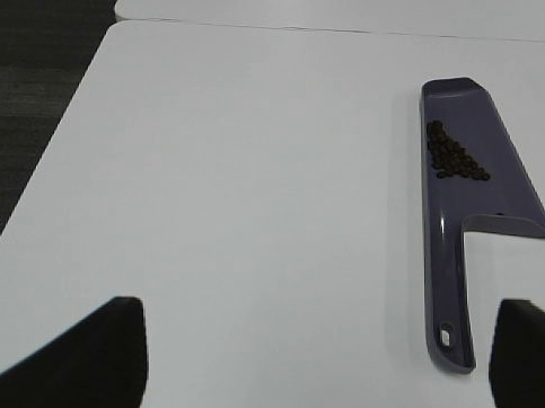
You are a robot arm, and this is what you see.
(1) How far to go forward till I'm level with the dustpan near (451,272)?
Solution: 275 mm.
(2) Determine how far the end effector tips are from the beans.
Solution: 417 mm.
(3) Would you need to slide right to line up with the dustpan?
Solution: Yes.
